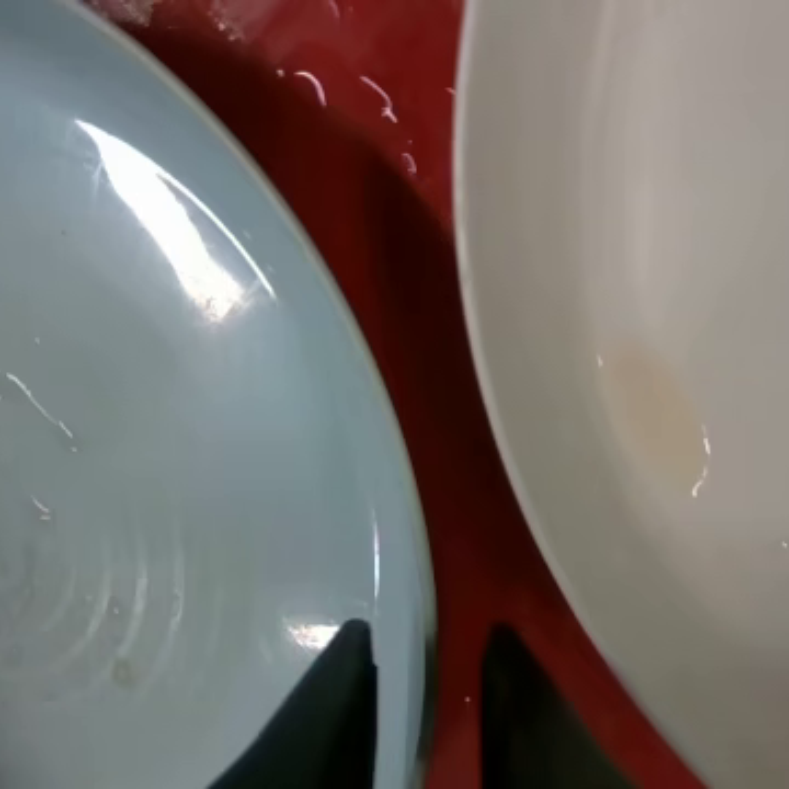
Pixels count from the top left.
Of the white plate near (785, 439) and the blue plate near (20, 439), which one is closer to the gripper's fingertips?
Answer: the white plate
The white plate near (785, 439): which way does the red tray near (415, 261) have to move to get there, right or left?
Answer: right
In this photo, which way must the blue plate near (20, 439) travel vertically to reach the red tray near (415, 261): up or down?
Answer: up
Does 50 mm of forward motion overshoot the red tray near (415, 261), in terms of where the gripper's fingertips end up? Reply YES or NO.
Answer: YES
